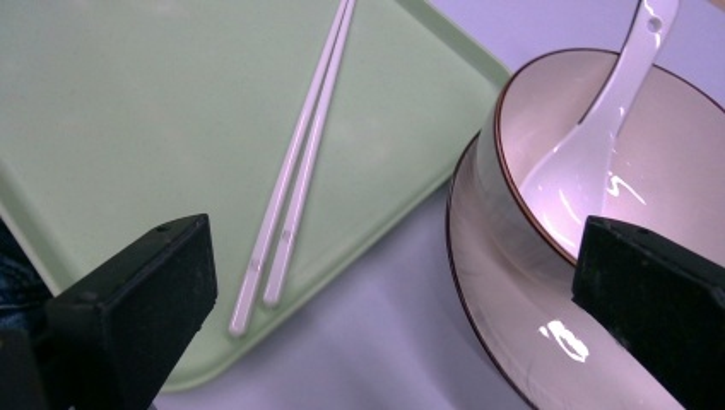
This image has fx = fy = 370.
**Question:** What's the as-the-crow-flies distance from the spot at pixel x=575, y=173 to the spot at pixel x=599, y=289? [cm]
**Answer:** ~11.1 cm

**Question:** Say the depth of the spot at pixel x=209, y=349. [cm]
**Answer:** ~15.4 cm

**Question:** I need the depth offset of the spot at pixel x=250, y=79 relative to the spot at pixel x=599, y=289, please. [cm]
**Answer:** ~13.4 cm

